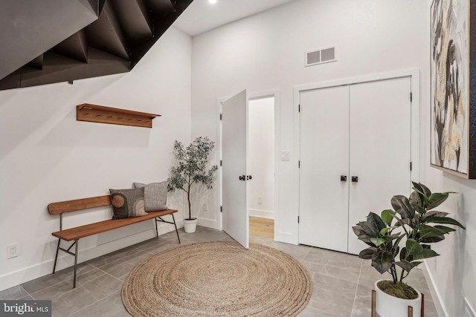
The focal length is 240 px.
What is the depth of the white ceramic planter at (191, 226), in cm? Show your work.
Edges: (190, 218), (190, 233)
Actual size ≈ 23.6 cm
Size in the image = 233 − 218 = 15 px
Distance = focal length × actual size / size in the image = 240 × 23.6 / 15 = 377.6 cm
